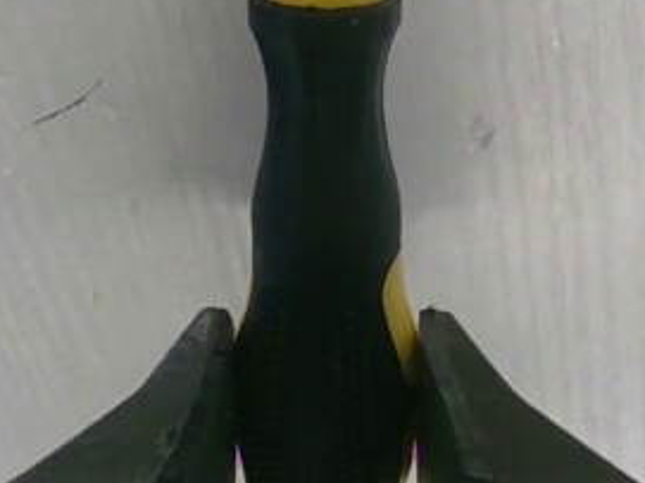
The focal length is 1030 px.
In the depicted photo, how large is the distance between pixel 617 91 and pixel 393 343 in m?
0.061

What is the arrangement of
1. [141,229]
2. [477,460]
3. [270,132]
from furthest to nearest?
[141,229] > [270,132] > [477,460]

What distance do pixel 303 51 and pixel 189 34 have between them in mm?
48

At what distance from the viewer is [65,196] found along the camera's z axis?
172 mm

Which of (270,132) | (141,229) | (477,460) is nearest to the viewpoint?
(477,460)

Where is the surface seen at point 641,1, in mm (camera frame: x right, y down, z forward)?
(49, -37, 154)

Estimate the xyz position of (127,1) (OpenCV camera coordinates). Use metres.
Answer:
(-0.030, -0.037, 0.156)

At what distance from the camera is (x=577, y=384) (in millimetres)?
187

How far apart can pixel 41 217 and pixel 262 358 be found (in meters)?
0.062

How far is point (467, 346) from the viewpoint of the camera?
12.6cm

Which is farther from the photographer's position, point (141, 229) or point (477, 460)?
point (141, 229)

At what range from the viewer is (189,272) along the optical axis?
178mm

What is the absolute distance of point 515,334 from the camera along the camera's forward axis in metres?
0.182

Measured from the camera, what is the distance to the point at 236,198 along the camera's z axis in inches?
6.73

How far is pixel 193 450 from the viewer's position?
96 millimetres

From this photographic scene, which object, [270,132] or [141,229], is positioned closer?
[270,132]

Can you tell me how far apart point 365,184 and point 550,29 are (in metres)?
0.053

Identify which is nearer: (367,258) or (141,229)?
(367,258)

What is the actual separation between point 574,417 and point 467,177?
0.053 meters

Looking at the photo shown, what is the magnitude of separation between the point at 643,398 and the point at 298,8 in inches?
4.35

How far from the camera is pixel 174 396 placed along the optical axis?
4.22 inches

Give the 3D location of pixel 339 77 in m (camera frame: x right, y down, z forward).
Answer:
(0.002, -0.019, 0.116)

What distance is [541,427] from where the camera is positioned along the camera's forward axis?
0.099m
